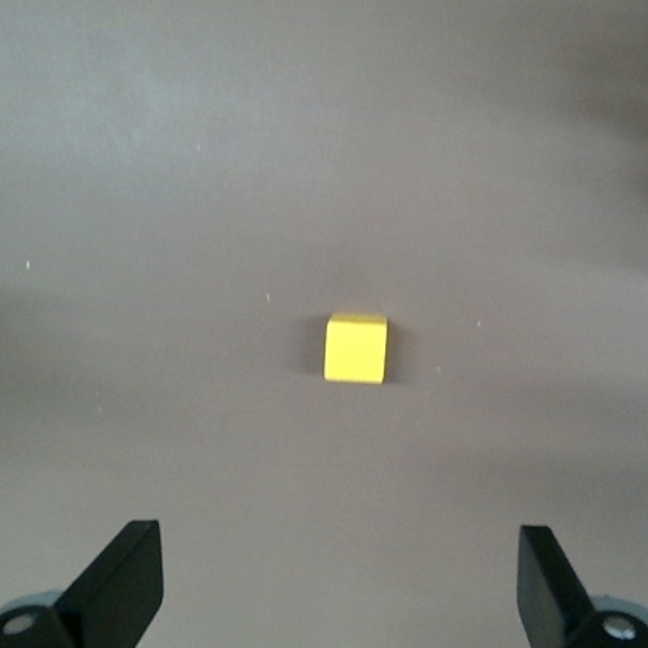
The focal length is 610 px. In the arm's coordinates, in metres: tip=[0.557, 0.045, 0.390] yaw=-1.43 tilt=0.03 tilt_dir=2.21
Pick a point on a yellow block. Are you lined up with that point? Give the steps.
Yellow block: pixel (356, 335)
Where the gripper would land: (380, 337)
Offset right in the picture ≈ -0.020 m
Offset up in the picture ≈ 0.002 m
Picture right, in the arm's axes = (cos(yaw), sin(yaw)) = (cos(-1.43), sin(-1.43)) = (0.140, -0.990)
Picture up, in the arm's axes = (-sin(yaw), cos(yaw)) = (0.990, 0.140)
Move = offset right × picture right + offset up × picture up = -0.020 × (0.140, -0.990) + 0.002 × (0.990, 0.140) = (-0.001, 0.020) m
Goal = tip + move = (0.557, 0.045) + (-0.001, 0.020) = (0.556, 0.065) m
Distance to move = √((-0.001)² + 0.020²) = 0.02002 m
Lined up (within 0.02 m)? 0.02002 ≥ 0.02, so no
